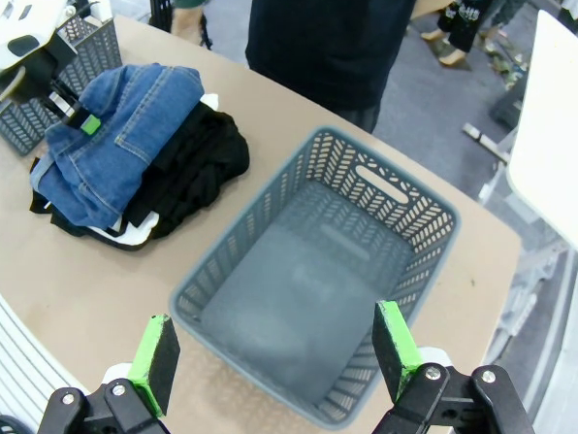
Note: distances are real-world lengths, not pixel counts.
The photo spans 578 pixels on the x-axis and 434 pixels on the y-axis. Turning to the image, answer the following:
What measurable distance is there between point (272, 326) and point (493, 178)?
1742 mm

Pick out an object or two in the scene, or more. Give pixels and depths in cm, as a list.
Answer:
- jeans [117, 131]: 39.6 cm

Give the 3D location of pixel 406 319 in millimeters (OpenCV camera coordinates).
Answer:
(128, 111, 357)

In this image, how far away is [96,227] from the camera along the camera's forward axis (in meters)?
0.41

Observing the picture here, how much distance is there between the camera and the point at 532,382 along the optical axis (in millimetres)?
1277

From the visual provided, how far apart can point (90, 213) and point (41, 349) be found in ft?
1.16

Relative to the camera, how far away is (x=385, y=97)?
1837 millimetres

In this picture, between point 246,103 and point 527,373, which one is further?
point 527,373

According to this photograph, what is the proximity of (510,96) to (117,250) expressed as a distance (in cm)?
216.1

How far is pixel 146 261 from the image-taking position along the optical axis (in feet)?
1.56

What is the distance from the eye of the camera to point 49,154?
422 millimetres

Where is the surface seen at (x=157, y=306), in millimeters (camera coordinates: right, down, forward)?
(-180, 121, 451)

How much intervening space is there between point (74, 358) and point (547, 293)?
6.516ft

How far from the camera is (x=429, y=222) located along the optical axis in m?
0.46

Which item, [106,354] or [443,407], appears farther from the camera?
[106,354]

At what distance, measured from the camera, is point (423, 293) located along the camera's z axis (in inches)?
14.48

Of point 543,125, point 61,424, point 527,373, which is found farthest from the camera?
point 527,373

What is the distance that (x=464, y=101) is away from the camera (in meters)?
1.94
